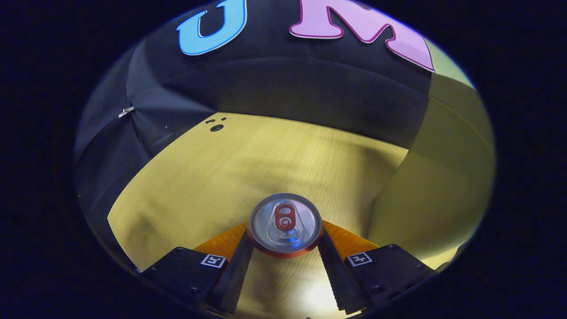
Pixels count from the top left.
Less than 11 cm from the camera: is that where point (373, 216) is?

no

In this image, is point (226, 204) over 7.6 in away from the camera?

yes

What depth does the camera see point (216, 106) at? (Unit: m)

about 0.523 m

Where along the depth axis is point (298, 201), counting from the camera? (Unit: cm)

about 10.3 cm

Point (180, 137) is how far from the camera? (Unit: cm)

about 46.0 cm

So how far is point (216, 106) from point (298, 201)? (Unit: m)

about 0.605 m

